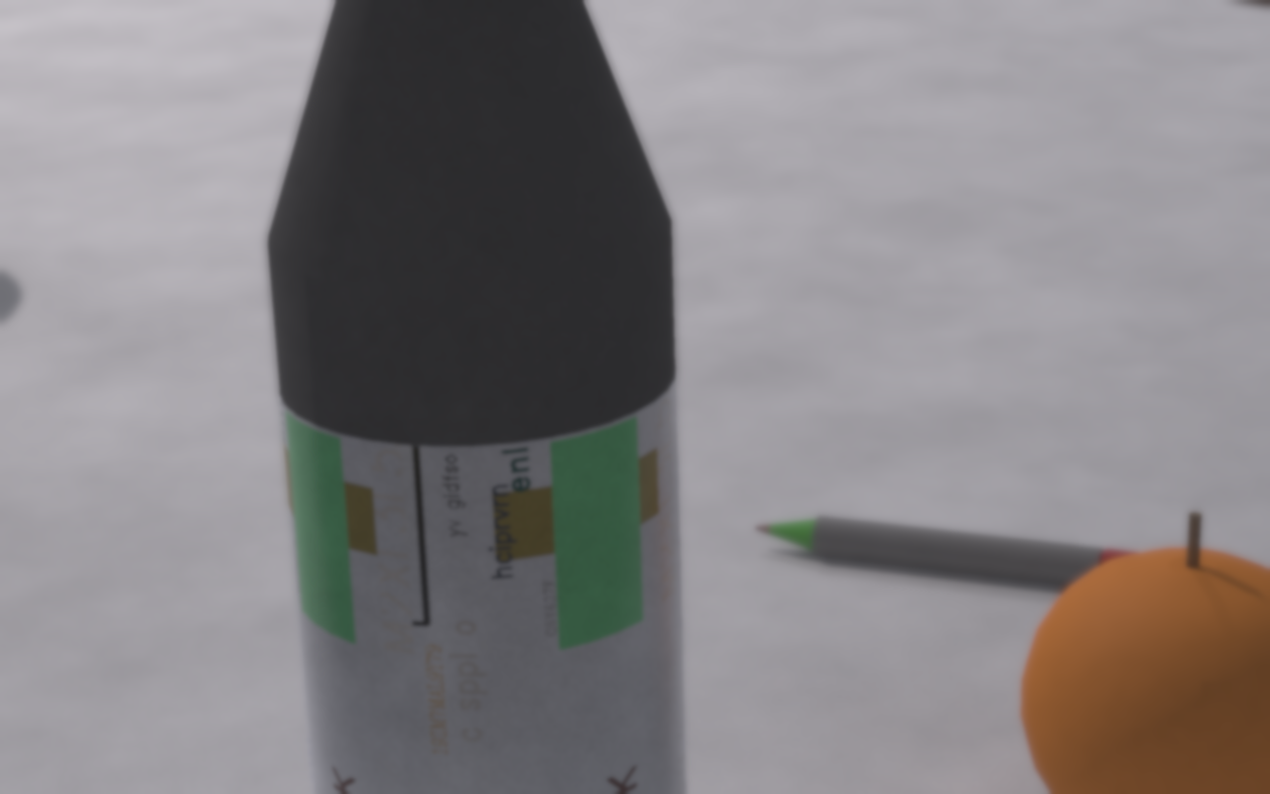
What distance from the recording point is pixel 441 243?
0.33 metres

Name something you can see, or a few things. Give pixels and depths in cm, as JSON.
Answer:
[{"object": "pen", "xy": [944, 549], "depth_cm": 57.0}]

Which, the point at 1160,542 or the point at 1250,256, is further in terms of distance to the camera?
the point at 1250,256

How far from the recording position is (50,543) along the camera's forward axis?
23.86 inches

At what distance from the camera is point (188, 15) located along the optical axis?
4.064ft

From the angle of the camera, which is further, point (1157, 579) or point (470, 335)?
point (1157, 579)

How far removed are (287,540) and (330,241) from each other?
0.27 metres

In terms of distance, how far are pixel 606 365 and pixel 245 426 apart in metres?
0.35

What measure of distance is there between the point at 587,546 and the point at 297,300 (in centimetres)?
5.4

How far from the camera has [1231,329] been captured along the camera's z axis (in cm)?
73.3

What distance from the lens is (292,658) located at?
0.54 metres

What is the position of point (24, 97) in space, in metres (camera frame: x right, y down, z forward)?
(-0.268, -0.131, 1.073)

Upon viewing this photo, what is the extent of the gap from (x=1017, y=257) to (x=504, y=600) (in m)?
0.49

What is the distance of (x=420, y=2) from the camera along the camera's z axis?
334 mm

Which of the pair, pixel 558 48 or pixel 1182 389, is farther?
pixel 1182 389

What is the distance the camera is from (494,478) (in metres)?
0.34

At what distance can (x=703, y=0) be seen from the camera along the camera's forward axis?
123.6 centimetres

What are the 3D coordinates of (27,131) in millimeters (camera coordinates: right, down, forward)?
(-252, -110, 1014)
